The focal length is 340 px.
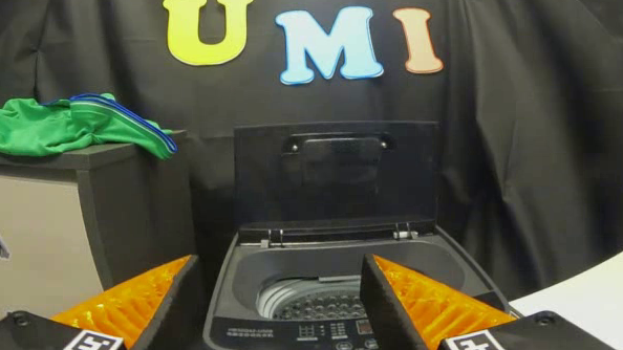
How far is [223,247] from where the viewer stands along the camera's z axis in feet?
3.69

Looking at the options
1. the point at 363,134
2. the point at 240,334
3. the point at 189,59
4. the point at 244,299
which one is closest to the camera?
the point at 240,334

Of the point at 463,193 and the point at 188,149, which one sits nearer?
the point at 188,149

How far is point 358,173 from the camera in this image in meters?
0.58

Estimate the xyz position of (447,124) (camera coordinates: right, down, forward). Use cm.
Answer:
(51.8, -20.6, 122.1)

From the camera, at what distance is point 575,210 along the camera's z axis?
32.99 inches

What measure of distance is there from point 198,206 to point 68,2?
97.6cm

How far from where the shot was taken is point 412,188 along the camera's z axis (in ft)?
1.95

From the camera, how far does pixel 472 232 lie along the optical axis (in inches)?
49.18

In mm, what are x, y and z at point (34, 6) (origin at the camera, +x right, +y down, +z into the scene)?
(-967, -624, 753)

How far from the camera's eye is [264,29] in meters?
1.09

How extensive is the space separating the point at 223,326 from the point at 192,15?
1.12 metres

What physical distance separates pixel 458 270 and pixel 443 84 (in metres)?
0.95

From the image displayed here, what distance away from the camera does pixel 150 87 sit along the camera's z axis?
1.03 m

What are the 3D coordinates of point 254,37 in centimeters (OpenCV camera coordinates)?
(-19.6, -54.4, 108.7)

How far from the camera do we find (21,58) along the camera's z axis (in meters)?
0.77

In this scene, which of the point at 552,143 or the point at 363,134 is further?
the point at 552,143

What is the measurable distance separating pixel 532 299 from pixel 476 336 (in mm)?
565

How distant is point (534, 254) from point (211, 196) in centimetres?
109.1

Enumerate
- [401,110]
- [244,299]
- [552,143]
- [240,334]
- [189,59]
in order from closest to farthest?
[240,334], [244,299], [552,143], [189,59], [401,110]

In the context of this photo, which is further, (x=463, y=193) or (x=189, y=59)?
(x=463, y=193)

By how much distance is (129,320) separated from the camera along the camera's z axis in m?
0.09

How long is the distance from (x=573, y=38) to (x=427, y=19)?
1.933ft
